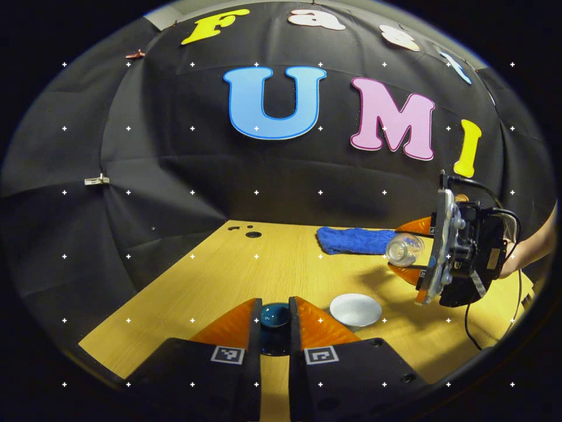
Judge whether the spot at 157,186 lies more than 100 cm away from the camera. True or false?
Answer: false
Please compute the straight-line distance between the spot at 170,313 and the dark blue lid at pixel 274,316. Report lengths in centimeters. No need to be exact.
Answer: 24 cm
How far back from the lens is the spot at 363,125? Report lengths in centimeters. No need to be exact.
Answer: 52 cm
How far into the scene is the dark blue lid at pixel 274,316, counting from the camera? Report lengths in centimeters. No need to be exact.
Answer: 11 cm
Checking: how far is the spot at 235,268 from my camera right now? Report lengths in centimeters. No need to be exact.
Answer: 41 cm
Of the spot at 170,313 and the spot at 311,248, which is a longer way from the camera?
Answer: the spot at 311,248
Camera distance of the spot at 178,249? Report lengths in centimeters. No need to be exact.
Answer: 70 cm
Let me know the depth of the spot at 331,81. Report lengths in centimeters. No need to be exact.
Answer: 47 cm
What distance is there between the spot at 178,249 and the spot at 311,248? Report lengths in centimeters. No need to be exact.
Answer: 55 cm
